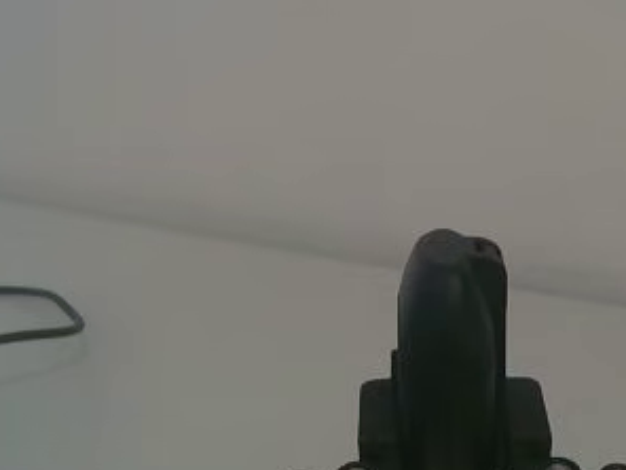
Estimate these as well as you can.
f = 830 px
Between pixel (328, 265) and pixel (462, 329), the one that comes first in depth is pixel (462, 329).
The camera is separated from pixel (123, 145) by 24.7in.
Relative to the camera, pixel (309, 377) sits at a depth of 17.4in.
